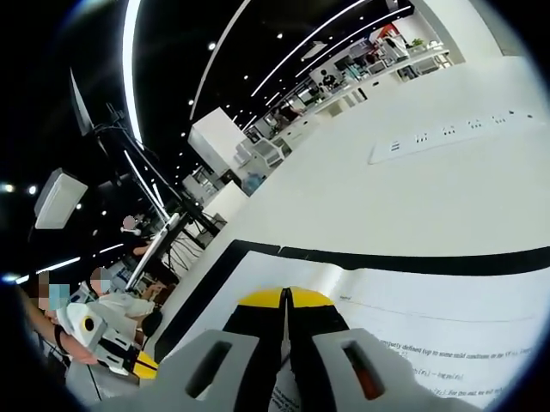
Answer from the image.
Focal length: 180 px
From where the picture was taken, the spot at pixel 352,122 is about 46.7 cm away.
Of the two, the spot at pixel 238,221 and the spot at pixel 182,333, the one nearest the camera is the spot at pixel 182,333.
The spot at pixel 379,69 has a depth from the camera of 235.1 cm.
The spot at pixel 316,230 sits 19.8 cm from the camera.
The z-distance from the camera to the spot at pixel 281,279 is 16.3 cm.
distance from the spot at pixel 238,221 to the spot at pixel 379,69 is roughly 392.4 cm
